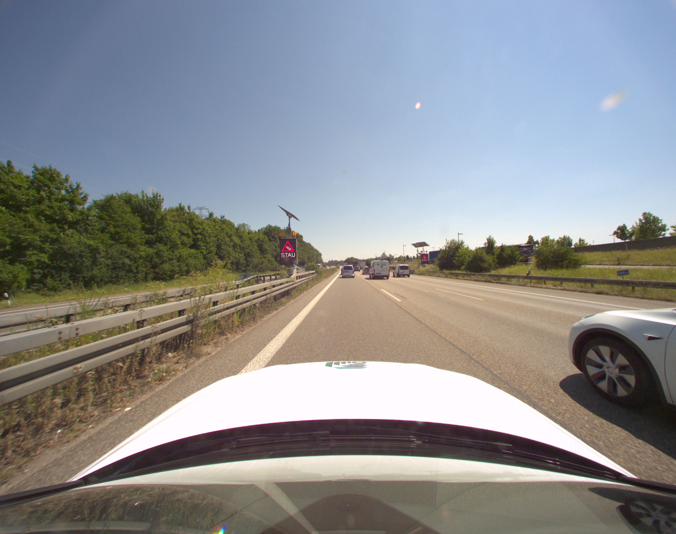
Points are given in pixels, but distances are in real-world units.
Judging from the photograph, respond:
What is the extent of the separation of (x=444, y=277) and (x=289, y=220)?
22.5m

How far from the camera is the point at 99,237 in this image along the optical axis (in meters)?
28.1

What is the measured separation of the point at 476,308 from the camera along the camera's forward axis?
9.16 metres

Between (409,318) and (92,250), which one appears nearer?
(409,318)

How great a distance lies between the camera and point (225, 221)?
67249 mm

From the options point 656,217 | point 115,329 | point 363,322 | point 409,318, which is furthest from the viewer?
point 656,217

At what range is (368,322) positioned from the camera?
7.08 m

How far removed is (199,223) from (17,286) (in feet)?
96.9

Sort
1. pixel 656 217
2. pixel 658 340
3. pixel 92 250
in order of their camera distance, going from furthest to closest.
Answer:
pixel 656 217 → pixel 92 250 → pixel 658 340

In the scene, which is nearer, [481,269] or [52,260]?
[52,260]

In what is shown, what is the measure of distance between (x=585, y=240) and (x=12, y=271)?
286 ft

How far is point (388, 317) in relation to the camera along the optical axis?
7572 mm

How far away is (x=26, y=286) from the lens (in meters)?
20.6

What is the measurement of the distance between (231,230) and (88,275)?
42.2 meters

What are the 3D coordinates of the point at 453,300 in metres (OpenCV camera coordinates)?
(5.05, 1.56, 11.50)

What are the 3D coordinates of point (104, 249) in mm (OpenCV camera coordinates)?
(-26354, -1791, 28037)

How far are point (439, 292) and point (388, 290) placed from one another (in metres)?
3.31

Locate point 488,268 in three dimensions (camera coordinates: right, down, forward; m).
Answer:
(17.95, 0.39, 31.20)

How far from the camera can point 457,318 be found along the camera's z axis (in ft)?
24.5

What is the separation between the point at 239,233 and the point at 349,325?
68.2 meters

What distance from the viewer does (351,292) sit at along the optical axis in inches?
609

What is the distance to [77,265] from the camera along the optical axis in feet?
81.7
